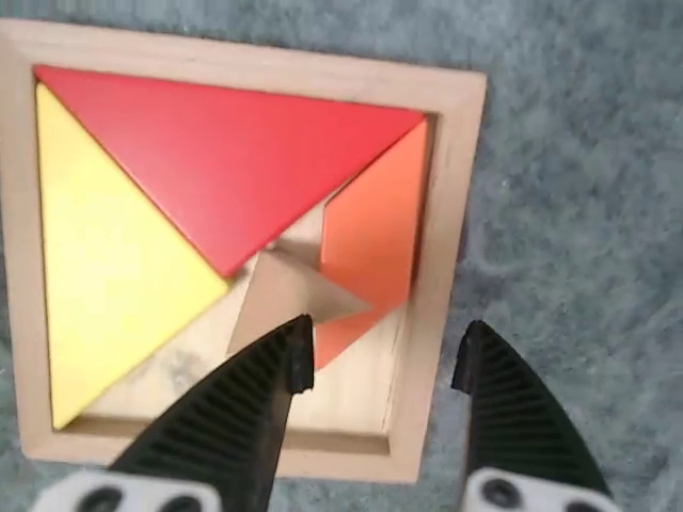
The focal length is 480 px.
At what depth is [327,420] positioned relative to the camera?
158 millimetres

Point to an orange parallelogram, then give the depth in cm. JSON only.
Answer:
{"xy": [374, 240], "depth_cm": 14.1}

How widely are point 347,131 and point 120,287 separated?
3.13 inches

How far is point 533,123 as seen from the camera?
0.467 ft

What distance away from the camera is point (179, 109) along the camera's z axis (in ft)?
0.43

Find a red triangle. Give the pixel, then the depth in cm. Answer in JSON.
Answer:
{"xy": [235, 148], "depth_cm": 13.3}

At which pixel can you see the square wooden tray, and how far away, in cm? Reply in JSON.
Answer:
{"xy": [443, 213], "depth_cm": 14.0}

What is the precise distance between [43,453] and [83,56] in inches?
4.80

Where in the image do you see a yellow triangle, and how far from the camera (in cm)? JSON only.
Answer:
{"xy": [106, 246], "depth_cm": 13.9}

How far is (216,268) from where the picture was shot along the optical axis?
5.51 inches

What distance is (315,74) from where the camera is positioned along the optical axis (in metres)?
0.13

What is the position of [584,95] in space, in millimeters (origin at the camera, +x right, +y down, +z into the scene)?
(71, -45, 140)

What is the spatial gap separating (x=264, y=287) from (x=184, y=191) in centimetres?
3.6

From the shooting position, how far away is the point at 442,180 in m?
0.14

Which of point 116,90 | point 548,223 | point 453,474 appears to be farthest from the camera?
point 453,474

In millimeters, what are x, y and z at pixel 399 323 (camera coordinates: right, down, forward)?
(20, 23, 151)

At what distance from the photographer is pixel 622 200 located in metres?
0.15

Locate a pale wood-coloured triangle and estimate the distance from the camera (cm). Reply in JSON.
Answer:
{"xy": [282, 300], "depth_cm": 14.4}

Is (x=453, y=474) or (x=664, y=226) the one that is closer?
(x=664, y=226)

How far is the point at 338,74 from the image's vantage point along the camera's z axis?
12.8 centimetres

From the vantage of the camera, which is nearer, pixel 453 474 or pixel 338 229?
pixel 338 229

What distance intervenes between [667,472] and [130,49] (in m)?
0.22
